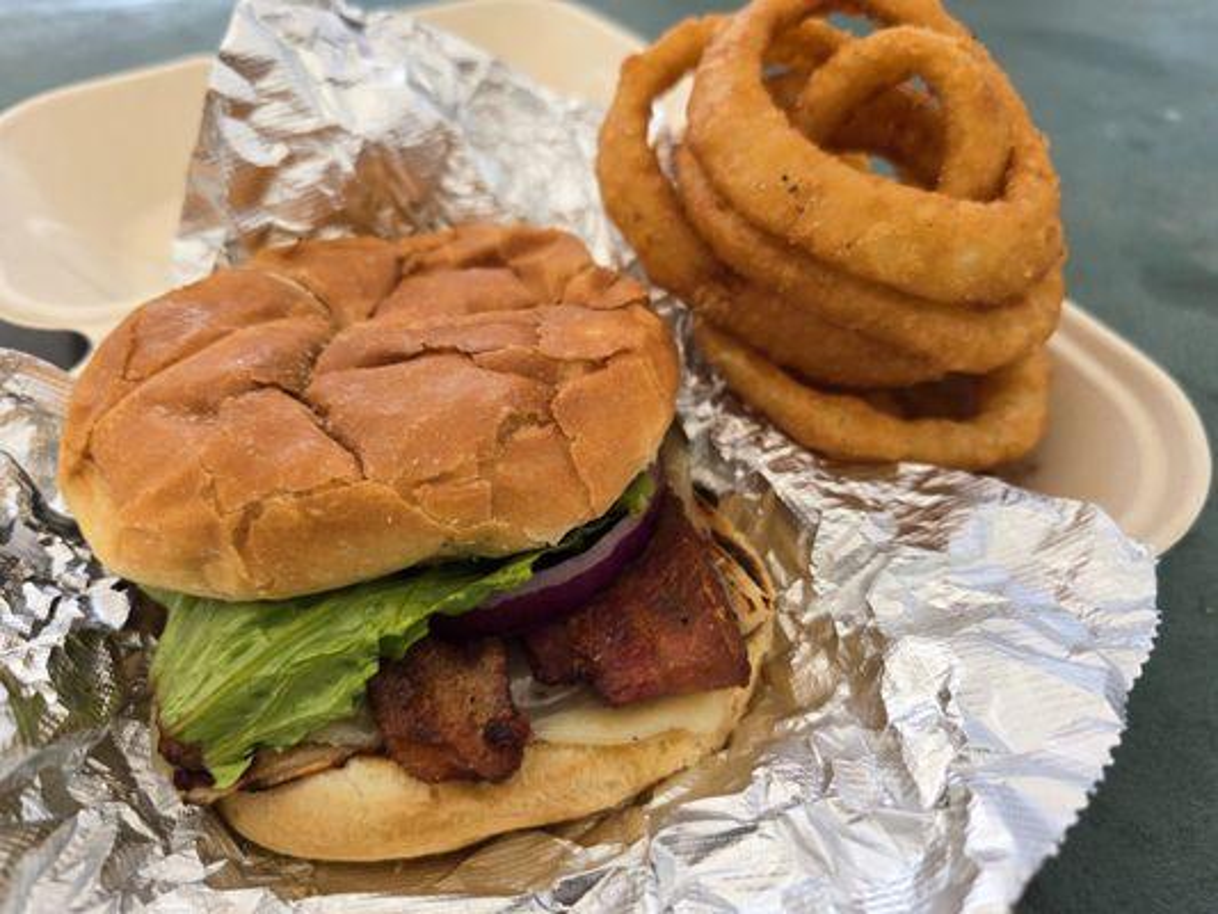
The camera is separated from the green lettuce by 0.303 m.
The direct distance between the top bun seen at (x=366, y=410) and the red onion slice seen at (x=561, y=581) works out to 0.048 m.
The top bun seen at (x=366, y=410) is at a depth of 0.308 m.
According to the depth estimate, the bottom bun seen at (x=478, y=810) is 0.310 m from the camera.
